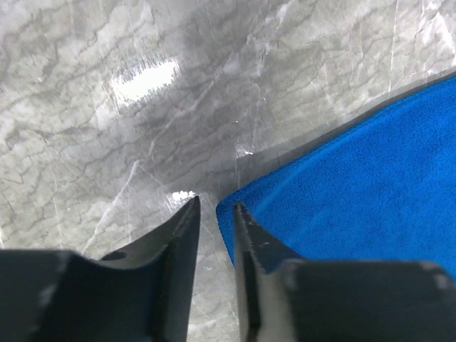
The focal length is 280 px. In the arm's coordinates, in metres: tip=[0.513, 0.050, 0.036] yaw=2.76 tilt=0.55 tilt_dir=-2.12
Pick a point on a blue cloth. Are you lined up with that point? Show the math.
Blue cloth: at (371, 195)
Spot straight below the gripper: (214, 190)
Error right in the picture ≈ 0.101 m
Error up in the picture ≈ -0.006 m
Picture right, in the arm's axes = (cos(yaw), sin(yaw)) = (cos(2.76), sin(2.76)) = (-0.928, 0.372)
Picture up, in the arm's axes = (-sin(yaw), cos(yaw)) = (-0.372, -0.928)
Move = error right × picture right + error up × picture up = 0.101 × (-0.928, 0.372) + (-0.006) × (-0.372, -0.928) = (-0.091, 0.043) m
New position = tip + move = (0.513, 0.050) + (-0.091, 0.043) = (0.422, 0.093) m
Distance to move = √((-0.091)² + 0.043²) = 0.101 m
Lined up (within 0.02 m)? 0.101 ≥ 0.02, so no
